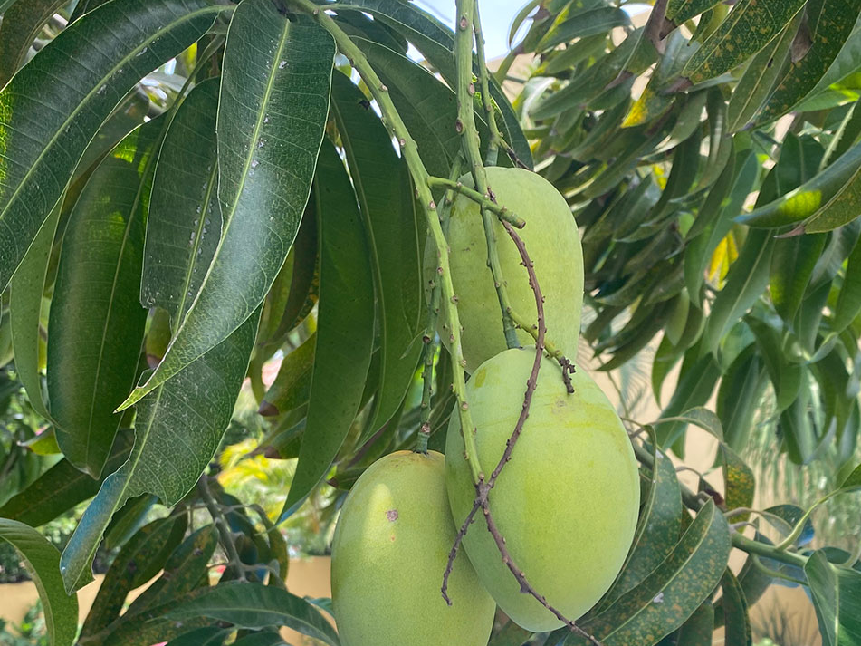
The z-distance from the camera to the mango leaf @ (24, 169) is 62.6 cm.
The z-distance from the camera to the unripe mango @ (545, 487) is 57.8 cm.
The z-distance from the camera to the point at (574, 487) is 58.2 cm.
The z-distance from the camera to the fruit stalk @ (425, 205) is 58.2 cm.
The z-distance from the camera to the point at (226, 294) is 54.3 cm.
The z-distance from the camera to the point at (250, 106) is 60.7 cm.
